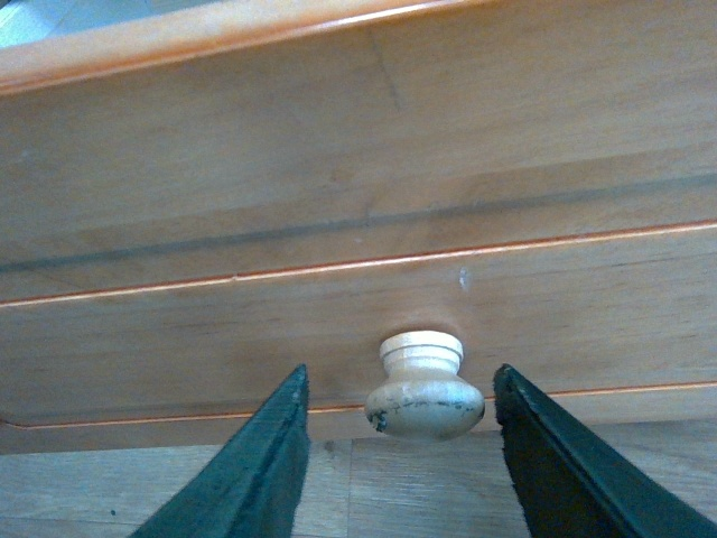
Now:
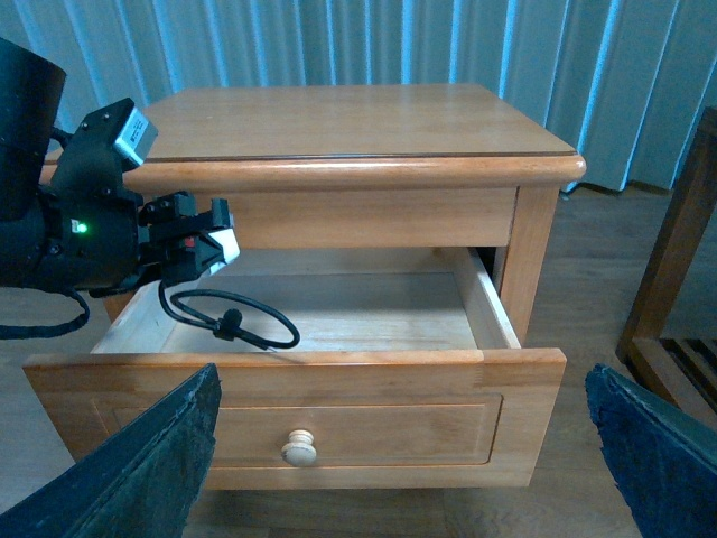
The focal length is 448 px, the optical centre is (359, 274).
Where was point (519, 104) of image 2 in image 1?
out of view
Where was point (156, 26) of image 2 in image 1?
out of view
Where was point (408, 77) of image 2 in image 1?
out of view
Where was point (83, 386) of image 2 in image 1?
out of view
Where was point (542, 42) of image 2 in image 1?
out of view
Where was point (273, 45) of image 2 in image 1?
out of view
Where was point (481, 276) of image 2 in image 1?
out of view
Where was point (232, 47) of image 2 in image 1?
out of view
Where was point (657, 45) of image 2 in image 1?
out of view
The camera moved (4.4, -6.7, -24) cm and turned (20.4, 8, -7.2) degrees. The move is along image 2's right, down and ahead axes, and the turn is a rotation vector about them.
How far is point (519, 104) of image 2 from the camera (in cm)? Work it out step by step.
Same point in image 1: out of view, so can't triangulate
Depth by eye ≈ 153.6 cm
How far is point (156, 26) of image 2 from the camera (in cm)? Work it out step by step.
Same point in image 1: out of view, so can't triangulate
Depth by eye ≈ 137.1 cm
